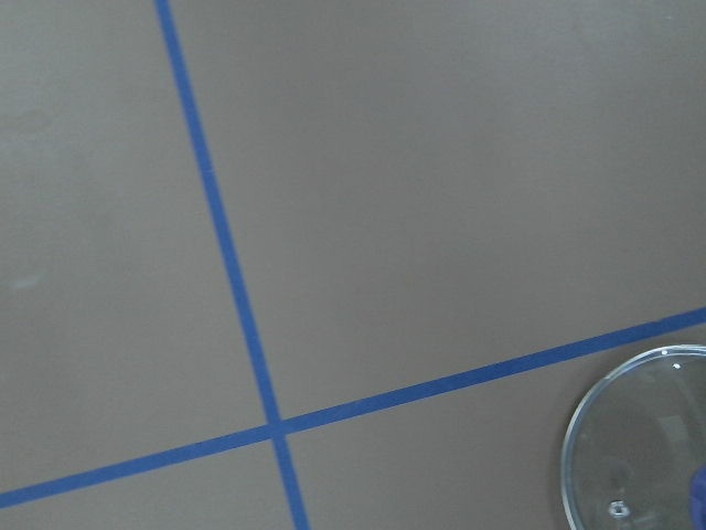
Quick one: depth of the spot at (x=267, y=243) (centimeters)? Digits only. 35.7
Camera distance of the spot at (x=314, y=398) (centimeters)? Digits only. 35.1
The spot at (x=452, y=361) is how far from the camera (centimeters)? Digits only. 35.0
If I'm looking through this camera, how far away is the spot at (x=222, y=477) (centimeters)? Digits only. 34.9
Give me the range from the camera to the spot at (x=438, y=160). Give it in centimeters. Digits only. 35.7
